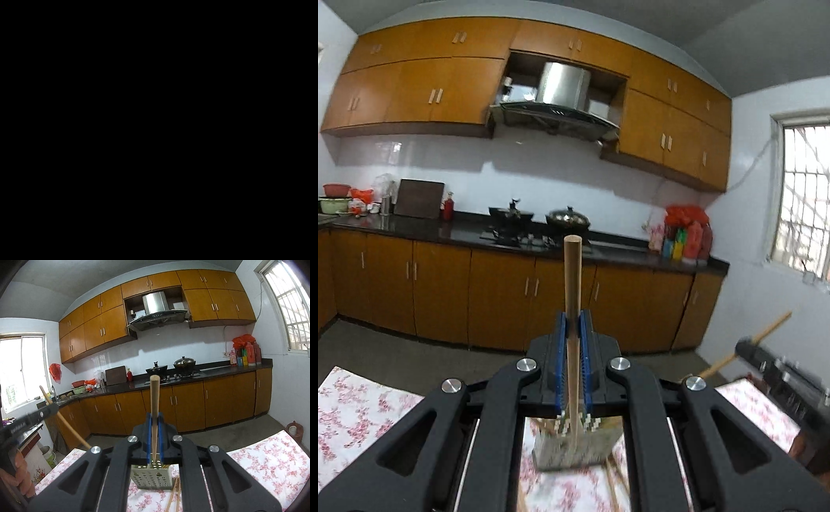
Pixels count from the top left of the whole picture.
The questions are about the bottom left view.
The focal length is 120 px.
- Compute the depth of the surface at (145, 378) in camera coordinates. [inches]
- 75.0 in
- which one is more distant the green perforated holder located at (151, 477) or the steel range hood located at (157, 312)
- the steel range hood
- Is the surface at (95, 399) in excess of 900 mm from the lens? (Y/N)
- Y
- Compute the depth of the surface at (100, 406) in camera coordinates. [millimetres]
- 1609 mm
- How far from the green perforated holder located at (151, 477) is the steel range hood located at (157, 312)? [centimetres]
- 156.2 cm
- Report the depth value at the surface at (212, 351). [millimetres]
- 1688 mm
